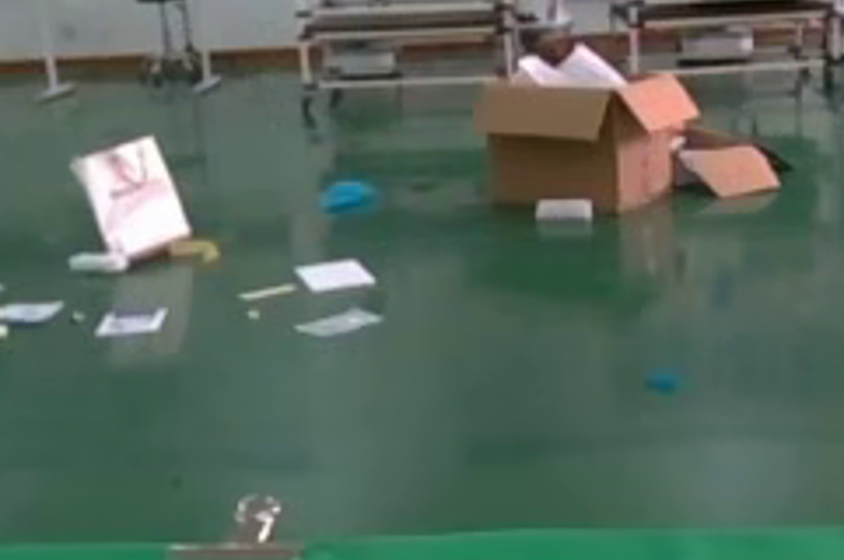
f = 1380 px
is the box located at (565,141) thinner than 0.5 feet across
No
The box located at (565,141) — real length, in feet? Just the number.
1.9
